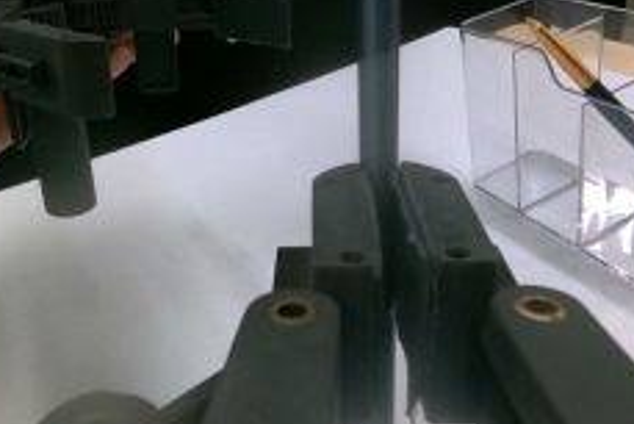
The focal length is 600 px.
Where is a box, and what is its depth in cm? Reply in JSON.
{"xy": [613, 159], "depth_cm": 25.3}
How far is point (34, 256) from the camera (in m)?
0.39
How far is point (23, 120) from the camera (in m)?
0.24
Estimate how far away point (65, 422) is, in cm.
5.7
